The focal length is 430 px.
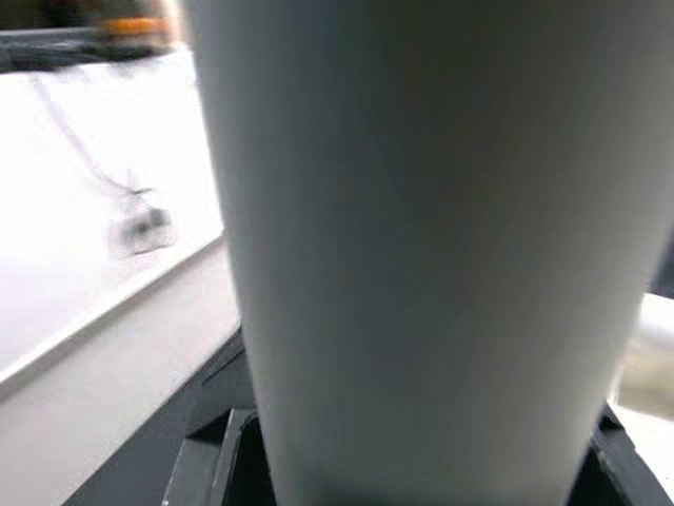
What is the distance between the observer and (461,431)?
5.4 cm

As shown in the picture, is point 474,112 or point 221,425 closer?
point 474,112

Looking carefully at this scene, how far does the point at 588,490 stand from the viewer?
0.07 metres

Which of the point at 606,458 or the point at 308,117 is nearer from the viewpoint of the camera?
the point at 308,117

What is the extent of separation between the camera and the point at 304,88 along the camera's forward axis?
0.128 feet

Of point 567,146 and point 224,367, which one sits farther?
point 224,367

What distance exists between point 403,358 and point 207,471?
35 mm

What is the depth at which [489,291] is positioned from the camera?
0.146 feet

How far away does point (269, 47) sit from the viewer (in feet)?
0.13

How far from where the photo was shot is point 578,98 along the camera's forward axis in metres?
0.04

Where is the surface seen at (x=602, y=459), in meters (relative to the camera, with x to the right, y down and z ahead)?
(0.040, 0.032, 0.063)

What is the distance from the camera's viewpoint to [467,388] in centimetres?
5.0

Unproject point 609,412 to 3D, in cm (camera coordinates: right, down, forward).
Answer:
(4.4, 2.7, 6.7)

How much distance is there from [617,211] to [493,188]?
0.045 feet

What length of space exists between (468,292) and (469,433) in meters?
0.02

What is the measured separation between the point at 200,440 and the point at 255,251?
0.115 feet

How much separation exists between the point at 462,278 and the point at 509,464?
0.03m

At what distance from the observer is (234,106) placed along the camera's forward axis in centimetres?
4.3

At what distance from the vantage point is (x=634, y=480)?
6.1 centimetres

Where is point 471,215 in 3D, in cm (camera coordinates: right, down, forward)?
(1.3, -0.3, 4.1)
